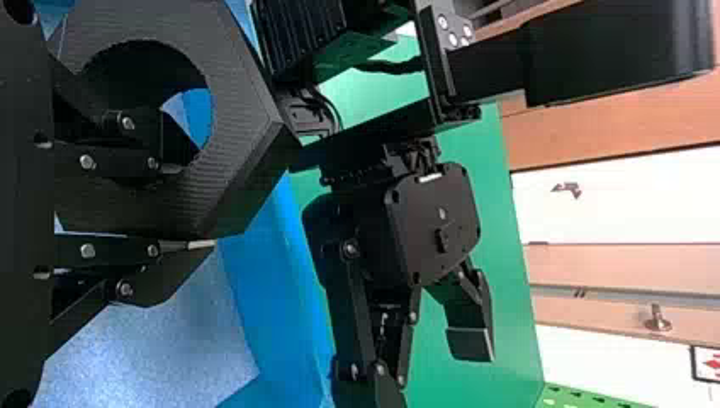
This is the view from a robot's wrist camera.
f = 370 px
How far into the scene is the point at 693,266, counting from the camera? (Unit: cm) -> 165.7 cm.
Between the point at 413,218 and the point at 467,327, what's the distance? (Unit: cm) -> 10.6 cm.
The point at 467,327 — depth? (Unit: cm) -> 22.7 cm.
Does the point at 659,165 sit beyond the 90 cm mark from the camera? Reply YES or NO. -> YES.
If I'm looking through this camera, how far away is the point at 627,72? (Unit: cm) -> 11.2 cm.
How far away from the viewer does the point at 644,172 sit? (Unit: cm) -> 211.4 cm.
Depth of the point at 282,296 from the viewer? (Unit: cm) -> 30.2 cm.
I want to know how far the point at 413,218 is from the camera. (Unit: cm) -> 16.0 cm.
